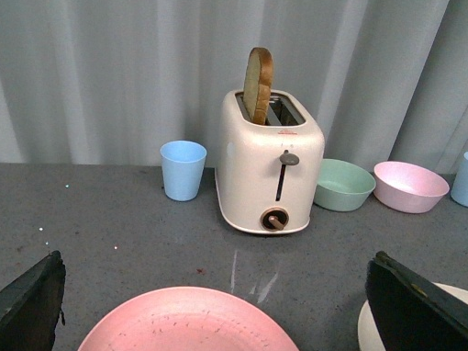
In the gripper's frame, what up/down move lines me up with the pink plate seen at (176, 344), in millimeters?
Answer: down by 274 millimeters
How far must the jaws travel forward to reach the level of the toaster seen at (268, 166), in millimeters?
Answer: around 354 millimeters
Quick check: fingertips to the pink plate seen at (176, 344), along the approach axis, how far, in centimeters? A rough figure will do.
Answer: around 18 centimeters
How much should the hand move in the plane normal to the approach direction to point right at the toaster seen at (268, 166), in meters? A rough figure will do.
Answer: right by 0.11 meters and down by 0.15 meters
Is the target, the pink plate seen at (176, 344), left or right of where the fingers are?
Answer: left
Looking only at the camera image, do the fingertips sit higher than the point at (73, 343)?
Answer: yes
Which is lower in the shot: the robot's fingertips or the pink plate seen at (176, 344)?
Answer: the pink plate seen at (176, 344)
